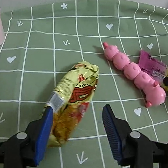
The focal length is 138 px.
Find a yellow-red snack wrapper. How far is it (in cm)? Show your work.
Position in the image: (74, 99)
Edge pixels: (52, 95), (84, 113)
Apparent span = √((84 - 52)² + (113 - 95)²) = 37 px
Physical span ≈ 4.6 cm
Distance from the camera = focal length · physical span / apparent span = 138 · 4.6 / 37 = 17.2 cm
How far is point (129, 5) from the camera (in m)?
0.272
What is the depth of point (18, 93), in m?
0.174
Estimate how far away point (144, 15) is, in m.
0.291
